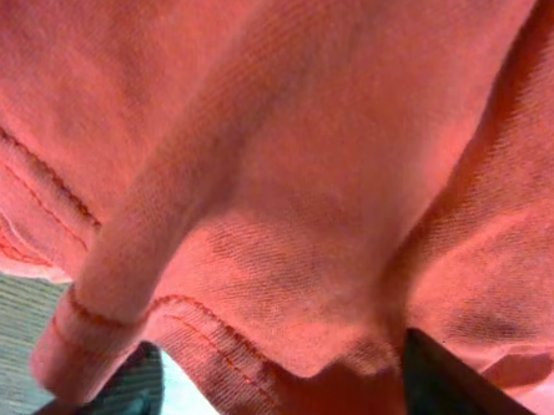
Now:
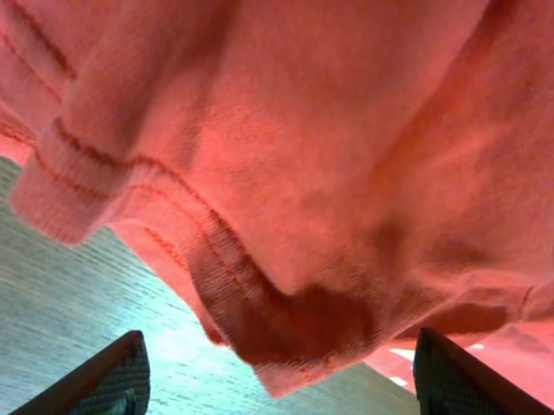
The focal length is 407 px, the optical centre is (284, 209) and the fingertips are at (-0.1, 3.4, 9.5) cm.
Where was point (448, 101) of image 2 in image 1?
[457, 199]
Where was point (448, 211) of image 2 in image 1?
[471, 289]
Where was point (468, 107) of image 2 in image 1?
[478, 204]
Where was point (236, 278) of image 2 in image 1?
[261, 388]
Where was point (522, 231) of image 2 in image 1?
[551, 305]
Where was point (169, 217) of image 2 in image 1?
[185, 340]
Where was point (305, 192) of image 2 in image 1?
[321, 301]
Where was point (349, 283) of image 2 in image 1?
[380, 364]
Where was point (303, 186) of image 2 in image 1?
[319, 296]
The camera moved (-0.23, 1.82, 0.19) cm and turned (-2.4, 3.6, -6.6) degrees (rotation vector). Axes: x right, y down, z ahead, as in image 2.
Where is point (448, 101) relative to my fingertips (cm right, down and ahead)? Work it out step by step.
Match in image 1: (457, 199)
Lens distortion: small
Corrected for the turn = (457, 199) rotated by (2.4, -3.6, 6.6) degrees = (429, 200)
Parallax in y = 200 - 101 = 99 px
Pixels from centre = 200 - 209 = -9 px
Depth = (focal length * move down - pixels from centre * move ahead) / parallax = (407 * 1.82 - (-9) * 0.19) / 99 = (740.74 - (-1.71)) / 99 = 742.45 / 99 = 7.5 cm
Right of the camera = (x - centre x) * depth / focal length = (448 - 284) * 7.5 / 407 = 3.0 cm
Down from the camera = (y - centre y) * depth / focal length = (101 - 209) * 7.5 / 407 = -2.0 cm
Offset = (right, down, depth) - fingertips = (3.0, -2.0, 7.5) - (-0.1, 3.4, 9.5) = (3.1, -5.4, -2.0) cm
Is that point where the fingertips would close? no
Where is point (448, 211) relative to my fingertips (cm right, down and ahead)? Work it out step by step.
Match in image 1: (471, 289)
Lens distortion: small
Corrected for the turn = (471, 289) rotated by (2.4, -3.6, 6.6) degrees = (431, 288)
Parallax in y = 288 - 211 = 77 px
Pixels from centre = 288 - 209 = 79 px
Depth = (focal length * move down - pixels from centre * move ahead) / parallax = (407 * 1.82 - 79 * 0.19) / 77 = (740.74 - 15.01) / 77 = 725.73 / 77 = 9.4 cm
Right of the camera = (x - centre x) * depth / focal length = (448 - 284) * 9.4 / 407 = 3.8 cm
Down from the camera = (y - centre y) * depth / focal length = (211 - 209) * 9.4 / 407 = 0.0 cm
Offset = (right, down, depth) - fingertips = (3.8, 0.0, 9.4) - (-0.1, 3.4, 9.5) = (3.9, -3.4, -0.1) cm
Is that point where the fingertips would close? no
